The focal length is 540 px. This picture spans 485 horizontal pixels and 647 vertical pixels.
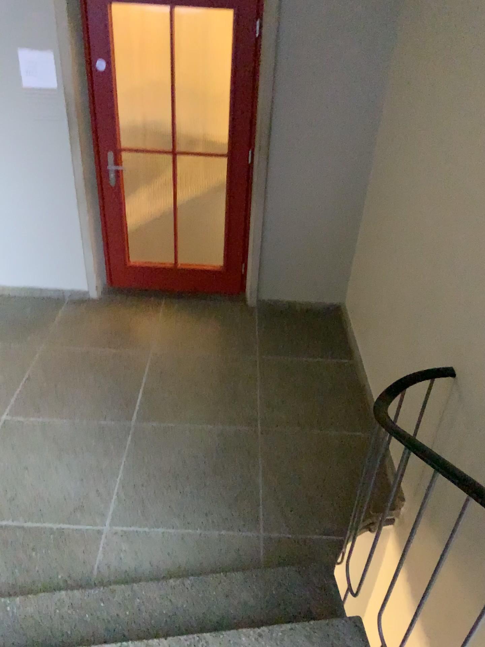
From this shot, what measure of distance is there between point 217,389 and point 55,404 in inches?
38.0

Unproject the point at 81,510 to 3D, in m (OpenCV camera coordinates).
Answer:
(-0.77, 0.93, 2.57)

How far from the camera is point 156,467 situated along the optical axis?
111 inches

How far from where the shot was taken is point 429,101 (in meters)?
2.54

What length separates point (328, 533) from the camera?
253 centimetres

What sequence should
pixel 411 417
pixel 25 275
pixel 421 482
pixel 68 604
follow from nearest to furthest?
pixel 68 604 < pixel 411 417 < pixel 421 482 < pixel 25 275

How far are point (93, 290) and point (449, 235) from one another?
275cm

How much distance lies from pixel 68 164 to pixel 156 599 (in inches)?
107

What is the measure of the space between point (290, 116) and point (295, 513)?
7.76 ft

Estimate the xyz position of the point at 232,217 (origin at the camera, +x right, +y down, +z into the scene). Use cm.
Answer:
(-7, -74, 401)

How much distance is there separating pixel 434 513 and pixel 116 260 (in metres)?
2.86

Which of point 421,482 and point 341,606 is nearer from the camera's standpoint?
point 341,606

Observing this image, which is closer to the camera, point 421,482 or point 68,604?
point 68,604

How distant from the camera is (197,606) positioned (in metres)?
2.07

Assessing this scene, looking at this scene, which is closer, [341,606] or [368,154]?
[341,606]

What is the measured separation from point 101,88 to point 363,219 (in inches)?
76.9

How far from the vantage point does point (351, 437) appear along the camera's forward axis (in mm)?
3070

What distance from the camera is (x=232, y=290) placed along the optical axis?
13.9 ft

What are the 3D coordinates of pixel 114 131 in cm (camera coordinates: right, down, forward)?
(-87, -126, 365)

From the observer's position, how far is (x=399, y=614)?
247 centimetres

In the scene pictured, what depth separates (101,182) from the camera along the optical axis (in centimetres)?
384

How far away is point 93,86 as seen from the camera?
3484mm

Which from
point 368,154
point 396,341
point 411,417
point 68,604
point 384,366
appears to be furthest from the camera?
point 368,154
